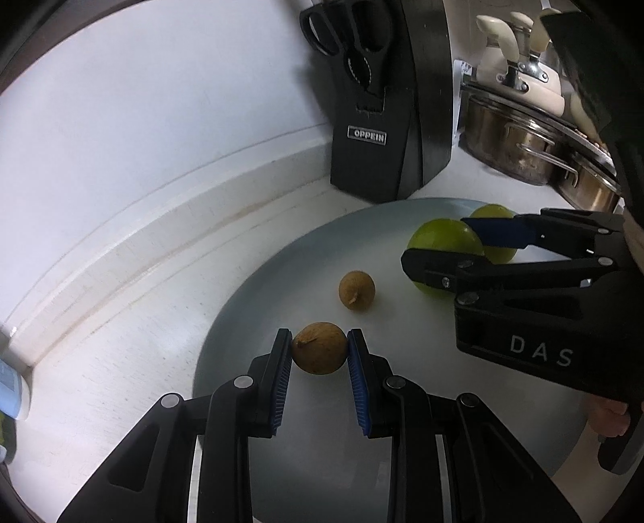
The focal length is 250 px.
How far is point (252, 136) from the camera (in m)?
0.212
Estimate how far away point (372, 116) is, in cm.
18.4
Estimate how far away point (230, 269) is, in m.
0.194
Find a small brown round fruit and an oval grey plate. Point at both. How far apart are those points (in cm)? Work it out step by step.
Small brown round fruit: pixel (320, 347), depth ≈ 10.7 cm
Oval grey plate: pixel (320, 472), depth ≈ 8.9 cm
Difference in the image plane ≈ 6.1 cm
Depth difference = 10.7 - 8.9 = 1.8 cm
Straight-line distance = √(difference in the image plane² + depth difference²) = √(6.1² + 1.8²) = 6.4 cm
